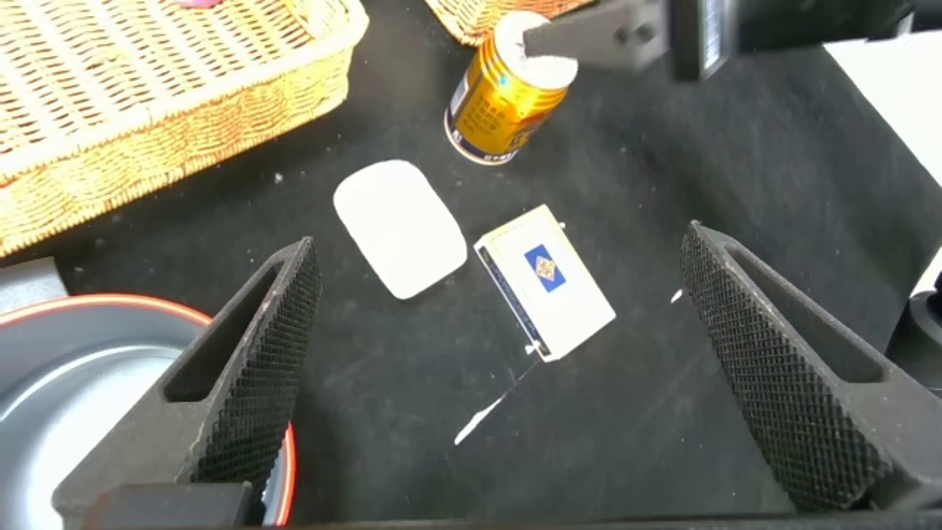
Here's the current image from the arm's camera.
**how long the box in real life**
9.4 centimetres

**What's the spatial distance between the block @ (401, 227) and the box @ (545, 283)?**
10.5 centimetres

